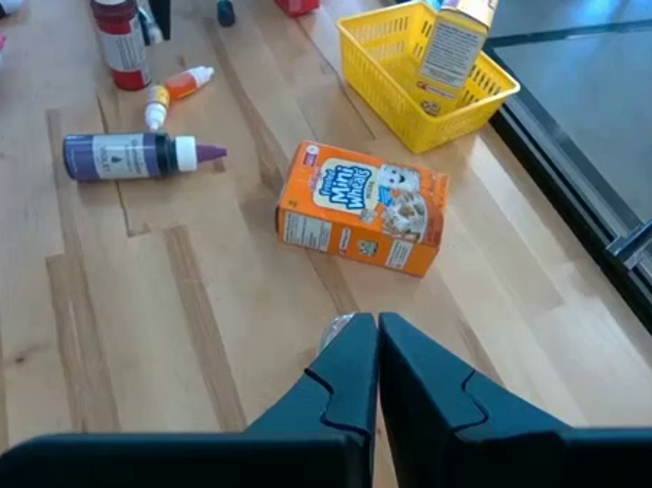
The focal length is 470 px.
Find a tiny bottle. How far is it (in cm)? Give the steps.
Location: (103, 157)
Opposite edges: (64, 158), (226, 154)
Span in pixels = √((226 − 64)² + (158 − 154)²) = 162 px
Physical span ≈ 11.9 cm
Depth = focal length × physical span ÷ span in pixels = 470 × 11.9 ÷ 162 = 34.5 cm
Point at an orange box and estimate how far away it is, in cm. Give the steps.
Location: (361, 210)
Opposite edges: (284, 188), (443, 227)
Span in pixels = √((443 − 284)² + (227 − 188)²) = 164 px
Physical span ≈ 12.0 cm
Depth = focal length × physical span ÷ span in pixels = 470 × 12.0 ÷ 164 = 34.4 cm
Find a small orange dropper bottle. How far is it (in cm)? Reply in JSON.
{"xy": [187, 81], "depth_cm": 43.2}
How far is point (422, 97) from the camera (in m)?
0.414
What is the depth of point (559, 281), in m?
0.389
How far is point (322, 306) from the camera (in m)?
0.347
